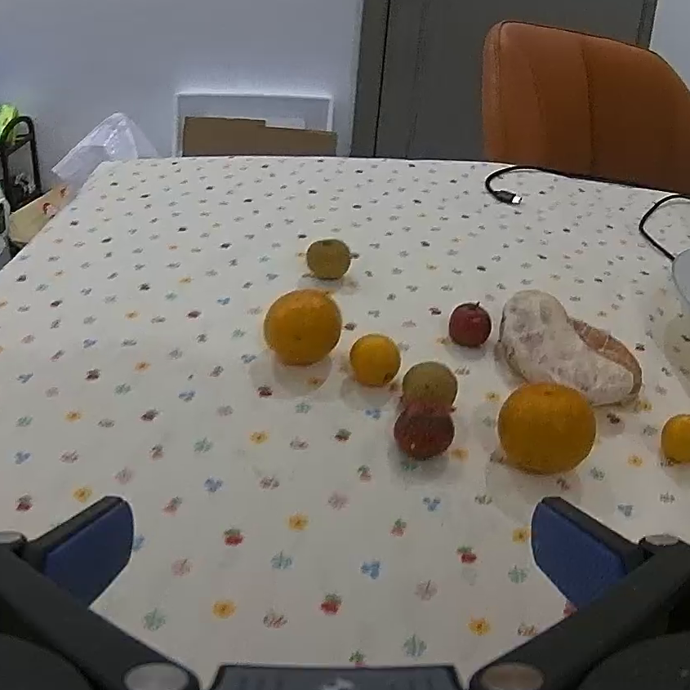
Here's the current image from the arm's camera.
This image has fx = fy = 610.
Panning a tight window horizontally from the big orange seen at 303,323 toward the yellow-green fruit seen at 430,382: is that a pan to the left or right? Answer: right
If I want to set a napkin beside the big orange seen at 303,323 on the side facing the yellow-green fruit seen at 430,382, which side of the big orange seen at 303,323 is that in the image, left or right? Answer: right
